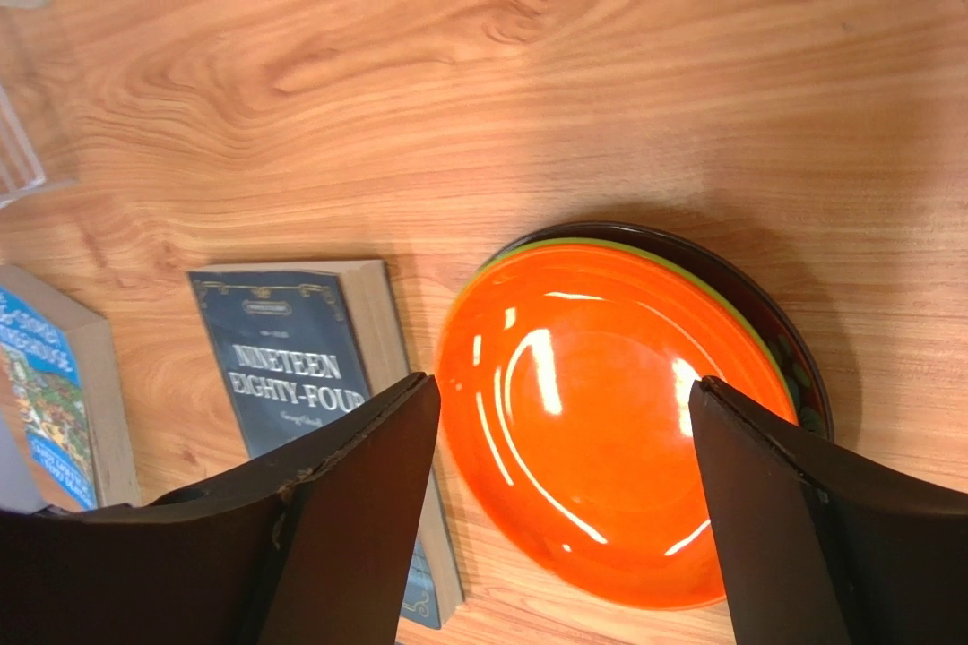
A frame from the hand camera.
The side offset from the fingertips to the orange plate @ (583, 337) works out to 0.8 centimetres to the right.
